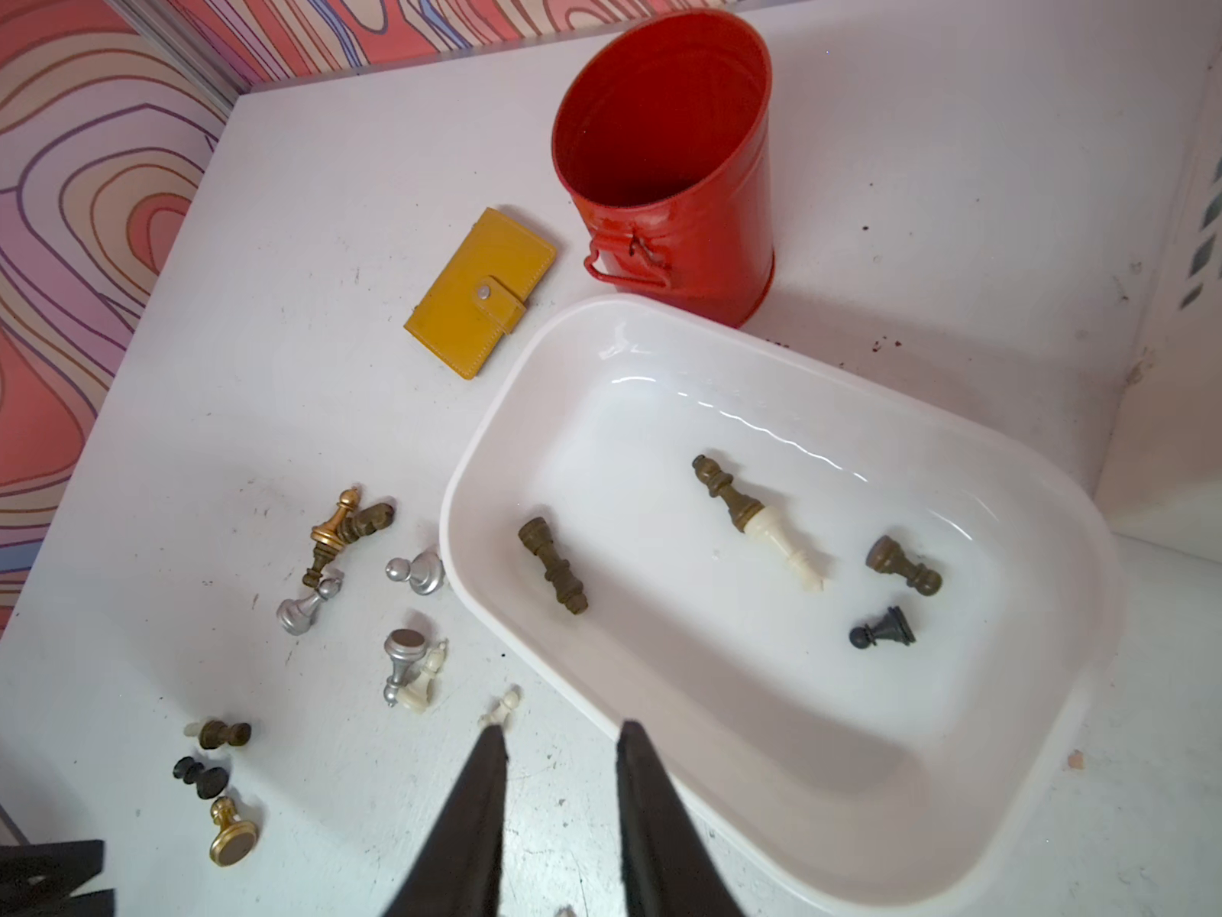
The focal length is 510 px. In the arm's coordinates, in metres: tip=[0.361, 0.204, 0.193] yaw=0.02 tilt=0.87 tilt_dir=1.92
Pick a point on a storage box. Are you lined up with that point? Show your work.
Storage box: pixel (731, 698)
Going straight down, the gripper lands at: (701, 689)
Gap right in the image: about 0.014 m
Gap up in the image: about -0.003 m
Image right, in the arm's axes = (cos(yaw), sin(yaw)) = (cos(0.02), sin(0.02)) = (1.000, 0.020)
Image up, in the arm's axes = (-sin(yaw), cos(yaw)) = (-0.020, 1.000)
Move = gap right * image right + gap up * image up = 0.014 * (1.000, 0.020) + (-0.003) * (-0.020, 1.000) = (0.014, -0.003) m
New position = tip + move = (0.361, 0.204) + (0.014, -0.003) = (0.375, 0.201) m
Distance to move = sqrt(0.014^2 + (-0.003)^2) = 0.014 m
Lined up (within 0.02 m)? 0.014 < 0.02, so yes
